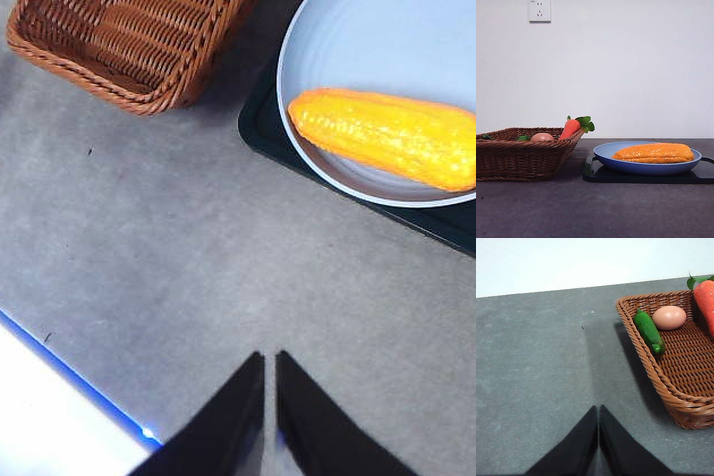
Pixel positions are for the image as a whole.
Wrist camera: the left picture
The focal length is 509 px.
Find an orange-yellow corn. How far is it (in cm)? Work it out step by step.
Position in the image: (394, 140)
Edge pixels: (382, 170), (406, 98)
Size in the image = √((406 - 382)² + (170 - 98)²) = 76 px
Actual size ≈ 4.5 cm
Distance from the camera = focal length · actual size / size in the image = 509 · 4.5 / 76 = 30.1 cm
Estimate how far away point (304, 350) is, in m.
0.337
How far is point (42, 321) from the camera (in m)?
0.417
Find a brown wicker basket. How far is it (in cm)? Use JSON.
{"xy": [123, 41], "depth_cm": 43.9}
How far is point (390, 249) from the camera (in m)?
0.333
